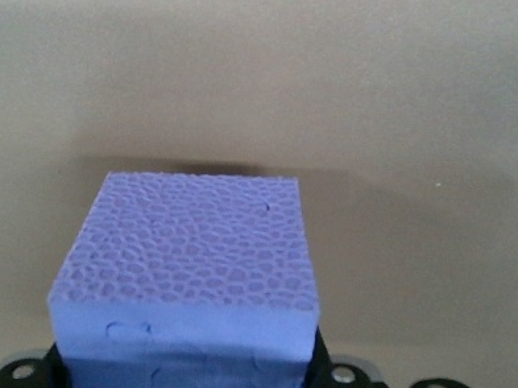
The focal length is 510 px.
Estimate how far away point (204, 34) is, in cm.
17.4
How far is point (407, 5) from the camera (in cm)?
16.6
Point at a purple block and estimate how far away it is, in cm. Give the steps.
Position in the image: (186, 300)
Endpoints: (50, 315), (318, 315)
Apparent size = 318 − 50 = 268 px
True size ≈ 5.7 cm
Depth = focal length × true size ÷ apparent size = 510 × 5.7 ÷ 268 = 10.8 cm
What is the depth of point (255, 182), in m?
0.16
